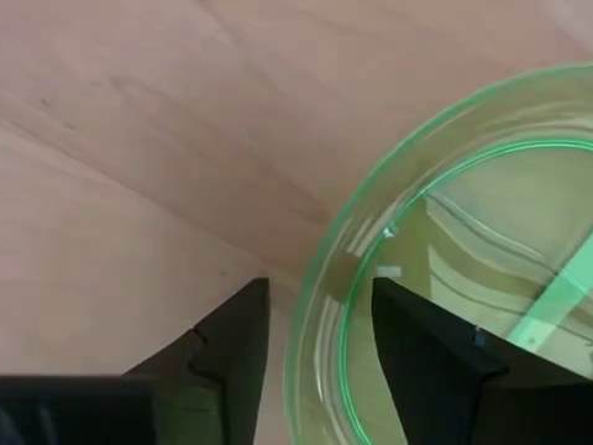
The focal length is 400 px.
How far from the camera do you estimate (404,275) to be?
116mm

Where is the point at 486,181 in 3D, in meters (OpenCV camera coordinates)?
(0.053, -0.012, 0.115)

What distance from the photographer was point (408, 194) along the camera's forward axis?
0.367 feet

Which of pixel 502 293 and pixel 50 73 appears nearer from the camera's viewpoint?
pixel 50 73

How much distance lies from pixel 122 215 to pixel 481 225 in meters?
0.099

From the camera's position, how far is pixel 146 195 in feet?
0.329

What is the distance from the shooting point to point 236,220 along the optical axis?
10.5 centimetres

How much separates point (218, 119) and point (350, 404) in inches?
3.57

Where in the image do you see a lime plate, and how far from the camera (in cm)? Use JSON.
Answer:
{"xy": [525, 247], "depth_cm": 12.1}

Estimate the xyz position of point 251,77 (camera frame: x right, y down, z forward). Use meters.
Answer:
(-0.011, -0.036, 0.099)

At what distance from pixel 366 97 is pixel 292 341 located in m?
0.070

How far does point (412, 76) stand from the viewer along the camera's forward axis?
0.106 meters

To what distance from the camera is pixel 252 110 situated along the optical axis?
10.1cm

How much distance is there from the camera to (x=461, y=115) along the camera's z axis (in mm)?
110

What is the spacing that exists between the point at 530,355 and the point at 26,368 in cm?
11.8

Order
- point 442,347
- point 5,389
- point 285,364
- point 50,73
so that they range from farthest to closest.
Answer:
point 285,364 → point 50,73 → point 442,347 → point 5,389

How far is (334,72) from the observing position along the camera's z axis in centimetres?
10.3

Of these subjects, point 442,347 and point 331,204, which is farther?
point 331,204
